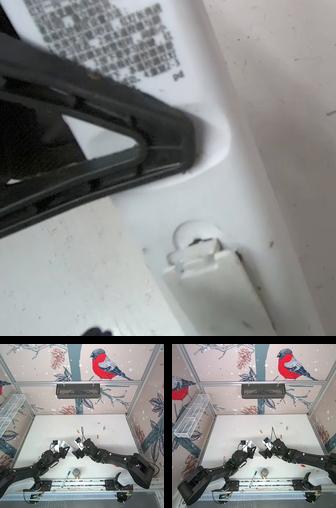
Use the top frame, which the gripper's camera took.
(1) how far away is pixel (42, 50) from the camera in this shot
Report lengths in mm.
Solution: 110 millimeters
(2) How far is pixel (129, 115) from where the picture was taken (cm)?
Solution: 10.9 centimeters
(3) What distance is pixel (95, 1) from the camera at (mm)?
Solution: 102 millimeters
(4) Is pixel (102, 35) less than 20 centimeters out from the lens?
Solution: yes
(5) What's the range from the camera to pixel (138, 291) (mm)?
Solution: 246 millimeters
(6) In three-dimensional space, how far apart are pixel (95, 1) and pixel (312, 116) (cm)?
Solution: 17.8 centimeters
